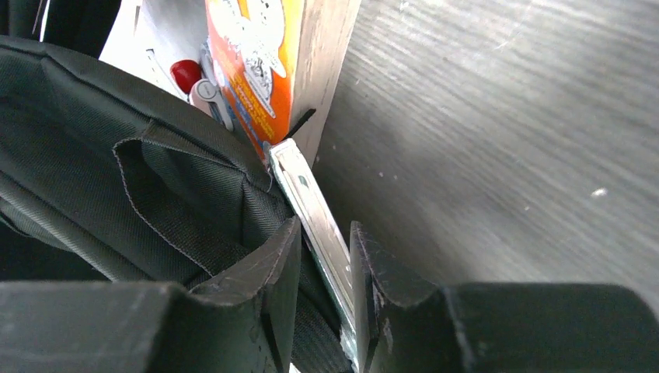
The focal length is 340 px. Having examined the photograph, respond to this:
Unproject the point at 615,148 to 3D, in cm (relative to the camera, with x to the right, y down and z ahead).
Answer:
(7.8, -1.1, 9.1)

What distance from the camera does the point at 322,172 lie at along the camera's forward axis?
9.71 inches

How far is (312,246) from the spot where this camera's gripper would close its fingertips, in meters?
0.011

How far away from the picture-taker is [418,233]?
18.1 centimetres

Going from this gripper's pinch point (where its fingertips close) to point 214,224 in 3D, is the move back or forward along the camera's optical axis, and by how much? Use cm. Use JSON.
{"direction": "forward", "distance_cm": 3.1}

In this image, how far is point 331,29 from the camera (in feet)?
0.517

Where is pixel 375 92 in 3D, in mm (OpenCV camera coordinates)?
(21, -46, 163)

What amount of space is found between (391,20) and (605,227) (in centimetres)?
10.7

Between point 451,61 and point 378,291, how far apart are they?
9.2cm

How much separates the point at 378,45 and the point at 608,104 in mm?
91

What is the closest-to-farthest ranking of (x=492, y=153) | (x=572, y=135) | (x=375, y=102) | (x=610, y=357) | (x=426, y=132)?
1. (x=610, y=357)
2. (x=572, y=135)
3. (x=492, y=153)
4. (x=426, y=132)
5. (x=375, y=102)

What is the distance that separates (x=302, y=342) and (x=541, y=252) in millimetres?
108

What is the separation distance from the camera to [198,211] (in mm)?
181

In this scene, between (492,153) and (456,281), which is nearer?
(492,153)

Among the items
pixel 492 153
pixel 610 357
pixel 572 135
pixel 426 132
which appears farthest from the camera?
pixel 426 132

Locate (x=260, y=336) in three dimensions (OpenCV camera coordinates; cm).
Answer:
(-1.4, 2.9, 6.5)

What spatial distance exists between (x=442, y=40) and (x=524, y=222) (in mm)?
74

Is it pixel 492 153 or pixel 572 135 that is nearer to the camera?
pixel 572 135

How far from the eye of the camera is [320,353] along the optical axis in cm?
16.0

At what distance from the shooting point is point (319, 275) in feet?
0.511

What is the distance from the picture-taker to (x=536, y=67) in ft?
0.326

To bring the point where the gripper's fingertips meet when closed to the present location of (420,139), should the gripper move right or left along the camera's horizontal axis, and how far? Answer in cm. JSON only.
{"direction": "right", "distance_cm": 4.3}

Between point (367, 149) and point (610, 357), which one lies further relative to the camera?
point (367, 149)

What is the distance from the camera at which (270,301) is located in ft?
0.241

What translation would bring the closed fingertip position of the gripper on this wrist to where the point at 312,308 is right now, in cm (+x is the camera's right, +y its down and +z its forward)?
(-0.6, 3.9, 0.6)

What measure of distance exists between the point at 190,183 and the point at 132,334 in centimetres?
15.5

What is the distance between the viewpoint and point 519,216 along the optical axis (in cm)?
12.5
